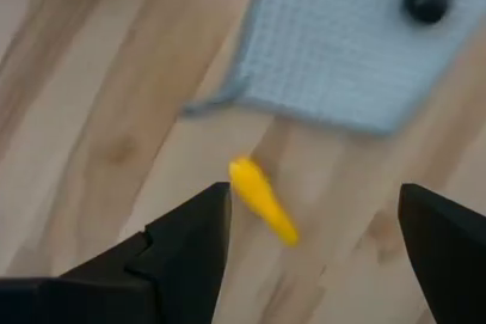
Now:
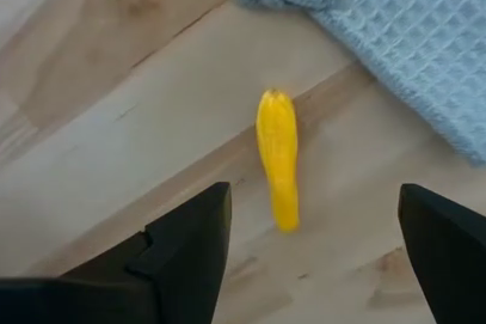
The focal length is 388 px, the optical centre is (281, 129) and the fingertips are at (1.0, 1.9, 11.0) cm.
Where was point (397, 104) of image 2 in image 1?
[316, 126]
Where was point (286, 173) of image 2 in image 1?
[271, 207]
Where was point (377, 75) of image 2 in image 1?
[293, 116]
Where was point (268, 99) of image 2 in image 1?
[234, 167]
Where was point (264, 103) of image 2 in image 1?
[233, 170]
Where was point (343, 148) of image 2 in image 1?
[301, 172]
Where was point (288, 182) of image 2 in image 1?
[276, 212]
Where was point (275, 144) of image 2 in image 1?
[253, 192]
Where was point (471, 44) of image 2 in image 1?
[341, 65]
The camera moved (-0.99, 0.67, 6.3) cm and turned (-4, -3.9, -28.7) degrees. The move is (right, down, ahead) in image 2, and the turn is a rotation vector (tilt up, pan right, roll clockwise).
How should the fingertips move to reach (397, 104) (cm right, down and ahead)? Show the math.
Match in image 1: (316, 126)
Lens distortion: small
Without the rotation = (316, 126) rotated by (4, 3.9, 28.7) degrees = (346, 124)
Disparity in x = 346 − 397 = -51 px
Pixels from centre = 346 − 281 = 65 px
Depth = (focal length × move right − pixels from centre × move ahead) ÷ disparity = (388 × (-0.99) − 65 × 6.3) ÷ (-51) = (-384.12 − 409.5) ÷ (-51) = -793.62 ÷ (-51) = 15.6 cm
Right of the camera = (x − centre x) × depth ÷ focal length = (397 − 281) × 15.6 ÷ 388 = 4.7 cm
Down from the camera = (y − centre y) × depth ÷ focal length = (104 − 129) × 15.6 ÷ 388 = -1.0 cm
From the fingertips = (right, down, depth) − fingertips = (4.7, -1.0, 15.6) − (1.0, 1.9, 11.0) = (3.7, -2.9, 4.6) cm
Is that point where the fingertips would close? no
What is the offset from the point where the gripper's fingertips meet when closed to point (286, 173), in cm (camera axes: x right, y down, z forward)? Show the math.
Match in image 1: (271, 207)
Lens distortion: small
Without the rotation = (271, 207) rotated by (4, 3.9, 28.7) degrees = (267, 172)
Disparity in x = 267 − 286 = -19 px
Pixels from centre = 267 − 281 = -14 px
Depth = (focal length × move right − pixels from centre × move ahead) ÷ disparity = (388 × (-0.99) − (-14) × 6.3) ÷ (-19) = (-384.12 − (-88.2)) ÷ (-19) = -295.92 ÷ (-19) = 15.6 cm
Right of the camera = (x − centre x) × depth ÷ focal length = (286 − 281) × 15.6 ÷ 388 = 0.2 cm
Down from the camera = (y − centre y) × depth ÷ focal length = (173 − 129) × 15.6 ÷ 388 = 1.8 cm
From the fingertips = (right, down, depth) − fingertips = (0.2, 1.8, 15.6) − (1.0, 1.9, 11.0) = (-0.8, -0.1, 4.6) cm
Is that point where the fingertips would close? no
